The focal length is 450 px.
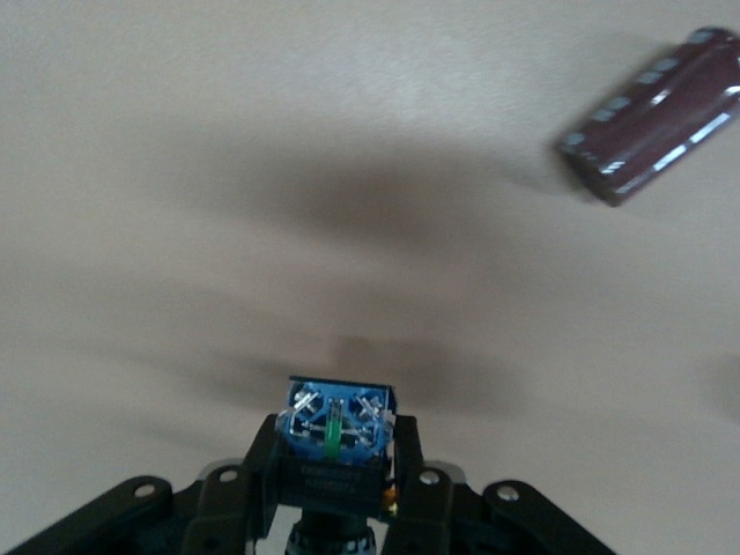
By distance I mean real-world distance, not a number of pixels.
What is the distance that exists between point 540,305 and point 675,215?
59mm

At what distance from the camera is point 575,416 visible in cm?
19.6

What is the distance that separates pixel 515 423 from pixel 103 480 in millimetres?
211

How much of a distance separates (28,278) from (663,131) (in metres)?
0.256

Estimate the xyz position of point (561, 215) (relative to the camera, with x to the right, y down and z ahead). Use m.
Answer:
(0.072, -0.024, 0.170)

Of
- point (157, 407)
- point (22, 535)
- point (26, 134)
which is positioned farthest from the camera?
point (22, 535)

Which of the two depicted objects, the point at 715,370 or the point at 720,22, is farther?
the point at 715,370

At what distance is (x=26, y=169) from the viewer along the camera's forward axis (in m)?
0.184

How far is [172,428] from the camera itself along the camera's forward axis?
217 millimetres

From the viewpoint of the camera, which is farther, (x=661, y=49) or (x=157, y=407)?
(x=157, y=407)

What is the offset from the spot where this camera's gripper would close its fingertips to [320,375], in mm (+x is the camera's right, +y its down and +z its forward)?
(-13, -17, 37)

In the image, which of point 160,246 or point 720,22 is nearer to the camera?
point 720,22

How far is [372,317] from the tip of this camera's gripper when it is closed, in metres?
0.052

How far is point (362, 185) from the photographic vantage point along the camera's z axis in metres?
0.173

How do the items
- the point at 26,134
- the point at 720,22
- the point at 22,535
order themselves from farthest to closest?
the point at 22,535
the point at 26,134
the point at 720,22

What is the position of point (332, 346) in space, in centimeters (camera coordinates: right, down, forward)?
(-1.8, 2.9, 19.6)

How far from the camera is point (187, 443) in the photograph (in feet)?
0.721

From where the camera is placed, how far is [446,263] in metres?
0.180

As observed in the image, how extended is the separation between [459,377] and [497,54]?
128 mm

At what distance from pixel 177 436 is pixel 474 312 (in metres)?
0.156

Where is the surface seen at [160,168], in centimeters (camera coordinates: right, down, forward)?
(-8.5, -4.5, 17.9)

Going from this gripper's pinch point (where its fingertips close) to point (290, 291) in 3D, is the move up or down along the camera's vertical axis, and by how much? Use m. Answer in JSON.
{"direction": "up", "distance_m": 0.054}

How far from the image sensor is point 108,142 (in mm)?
177

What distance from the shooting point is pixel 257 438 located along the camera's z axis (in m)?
0.141

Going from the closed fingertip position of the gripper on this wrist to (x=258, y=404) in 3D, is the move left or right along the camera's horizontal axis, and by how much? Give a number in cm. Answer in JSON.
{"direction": "left", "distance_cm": 4.3}

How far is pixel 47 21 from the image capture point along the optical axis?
166mm

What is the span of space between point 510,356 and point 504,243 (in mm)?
50
